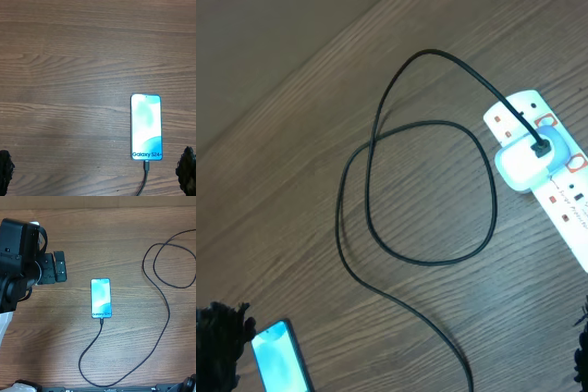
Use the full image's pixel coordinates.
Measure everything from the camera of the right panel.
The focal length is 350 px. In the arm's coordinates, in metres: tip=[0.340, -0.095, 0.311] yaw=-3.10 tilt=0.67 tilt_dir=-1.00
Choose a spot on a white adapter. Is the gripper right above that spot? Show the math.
White adapter: pixel (520, 163)
Where the gripper would land: (527, 264)
Gap right in the image ≈ 0.002 m
Gap up in the image ≈ 0.102 m
Image right, in the arm's axes = (cos(yaw), sin(yaw)) = (cos(-3.10), sin(-3.10)) = (-0.999, -0.042)
Image up, in the arm's axes = (-sin(yaw), cos(yaw)) = (0.042, -0.999)
Move = gap right · image right + gap up · image up = 0.002 · (-0.999, -0.042) + 0.102 · (0.042, -0.999) = (0.002, -0.102) m
New position = tip + move = (0.340, -0.095) + (0.002, -0.102) = (0.342, -0.197) m
Distance to move = √(0.002² + (-0.102)²) = 0.102 m
Lined up (within 0.02 m)? 0.102 ≥ 0.02, so no
